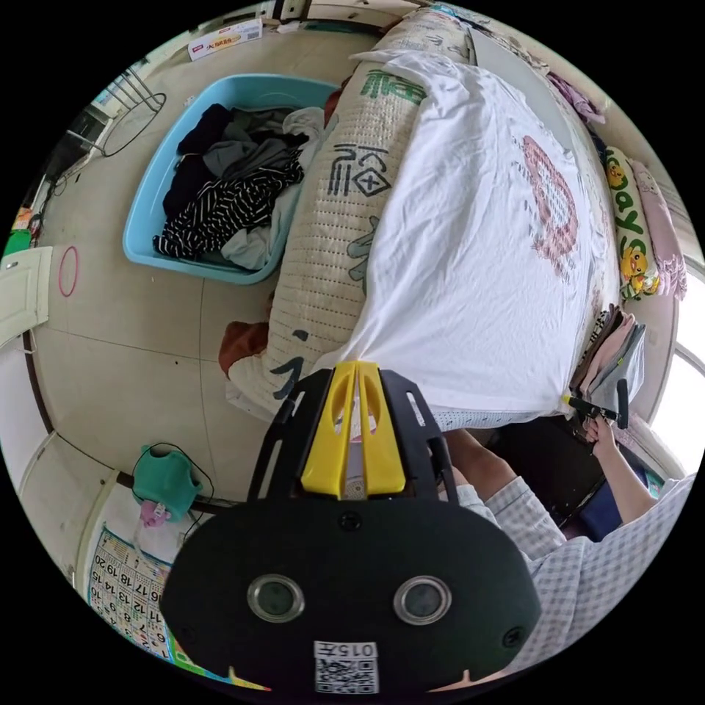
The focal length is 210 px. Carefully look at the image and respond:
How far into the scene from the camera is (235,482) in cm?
91.3

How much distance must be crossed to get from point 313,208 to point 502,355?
0.326 meters

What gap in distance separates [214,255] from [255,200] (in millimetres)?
177

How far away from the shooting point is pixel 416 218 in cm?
18.3

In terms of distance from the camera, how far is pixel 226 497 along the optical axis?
953mm

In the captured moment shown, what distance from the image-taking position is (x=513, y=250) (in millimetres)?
216

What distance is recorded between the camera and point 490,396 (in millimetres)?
300

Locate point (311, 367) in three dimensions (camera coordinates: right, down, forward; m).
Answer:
(-0.047, 0.009, 0.212)

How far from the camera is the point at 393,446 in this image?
7.3cm

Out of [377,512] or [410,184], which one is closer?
[377,512]

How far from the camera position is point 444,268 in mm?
206

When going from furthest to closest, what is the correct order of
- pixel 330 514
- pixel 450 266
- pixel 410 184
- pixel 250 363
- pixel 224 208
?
pixel 224 208, pixel 250 363, pixel 450 266, pixel 410 184, pixel 330 514

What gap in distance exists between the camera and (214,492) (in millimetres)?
911

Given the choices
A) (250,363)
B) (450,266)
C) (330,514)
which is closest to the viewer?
(330,514)

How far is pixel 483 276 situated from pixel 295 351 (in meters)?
0.245

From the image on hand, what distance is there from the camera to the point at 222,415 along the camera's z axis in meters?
0.747

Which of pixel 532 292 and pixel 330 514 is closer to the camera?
pixel 330 514

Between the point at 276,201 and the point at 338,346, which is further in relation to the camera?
the point at 276,201

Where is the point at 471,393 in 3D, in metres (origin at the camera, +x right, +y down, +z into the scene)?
(0.175, 0.052, 0.283)

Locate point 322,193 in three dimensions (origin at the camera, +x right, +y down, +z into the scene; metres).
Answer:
(-0.036, -0.176, 0.175)

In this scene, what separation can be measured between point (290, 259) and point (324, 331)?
94 millimetres

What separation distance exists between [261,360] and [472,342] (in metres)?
0.284

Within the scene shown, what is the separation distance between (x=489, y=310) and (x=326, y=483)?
0.279 meters
